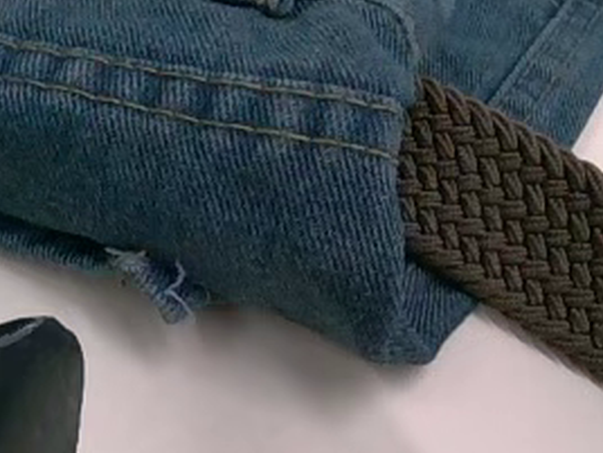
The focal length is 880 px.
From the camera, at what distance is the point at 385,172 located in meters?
0.14

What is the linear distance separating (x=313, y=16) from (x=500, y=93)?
0.06 m

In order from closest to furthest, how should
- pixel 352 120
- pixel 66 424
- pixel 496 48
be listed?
pixel 66 424
pixel 352 120
pixel 496 48

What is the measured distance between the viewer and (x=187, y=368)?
0.15m

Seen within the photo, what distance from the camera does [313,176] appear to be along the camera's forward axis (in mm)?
139

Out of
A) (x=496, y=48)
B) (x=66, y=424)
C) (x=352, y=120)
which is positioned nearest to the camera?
(x=66, y=424)

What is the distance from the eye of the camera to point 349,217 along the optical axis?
13.9cm

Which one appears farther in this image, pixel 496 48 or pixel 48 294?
pixel 496 48

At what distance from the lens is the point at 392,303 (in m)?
0.14

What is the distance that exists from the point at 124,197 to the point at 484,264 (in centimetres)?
6.7

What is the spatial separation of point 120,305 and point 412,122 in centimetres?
6.4

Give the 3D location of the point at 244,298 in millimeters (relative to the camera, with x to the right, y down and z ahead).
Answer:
(-10, 13, 152)

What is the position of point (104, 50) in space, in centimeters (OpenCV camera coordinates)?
(-3.4, -3.0, 15.5)

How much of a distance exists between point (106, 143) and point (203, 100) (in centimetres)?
1.8

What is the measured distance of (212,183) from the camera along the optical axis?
14.2 cm

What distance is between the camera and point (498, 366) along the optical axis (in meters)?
0.16

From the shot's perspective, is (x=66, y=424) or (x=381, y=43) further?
(x=381, y=43)

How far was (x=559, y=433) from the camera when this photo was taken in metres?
0.15

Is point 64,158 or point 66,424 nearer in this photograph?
point 66,424

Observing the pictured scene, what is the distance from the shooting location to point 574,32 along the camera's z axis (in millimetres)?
220

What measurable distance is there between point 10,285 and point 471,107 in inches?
3.62

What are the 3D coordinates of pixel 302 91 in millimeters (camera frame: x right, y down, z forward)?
(0, -21, 142)

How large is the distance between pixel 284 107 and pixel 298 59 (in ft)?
0.04
